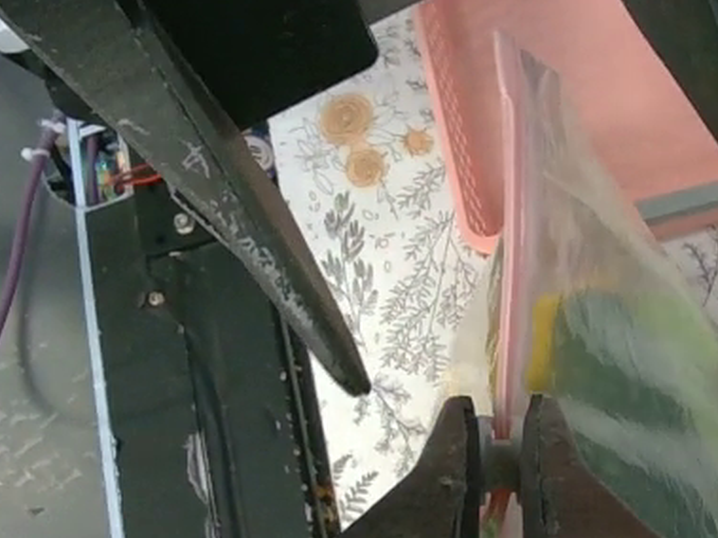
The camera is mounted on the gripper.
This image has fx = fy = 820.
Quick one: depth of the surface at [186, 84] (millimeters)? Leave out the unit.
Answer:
153
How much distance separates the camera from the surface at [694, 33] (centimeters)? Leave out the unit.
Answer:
15.6
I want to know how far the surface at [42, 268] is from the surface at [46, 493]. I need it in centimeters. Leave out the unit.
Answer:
15.7
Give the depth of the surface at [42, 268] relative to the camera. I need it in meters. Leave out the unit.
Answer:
0.620
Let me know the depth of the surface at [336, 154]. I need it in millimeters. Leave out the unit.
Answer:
579
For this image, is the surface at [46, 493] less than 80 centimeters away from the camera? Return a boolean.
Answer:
true
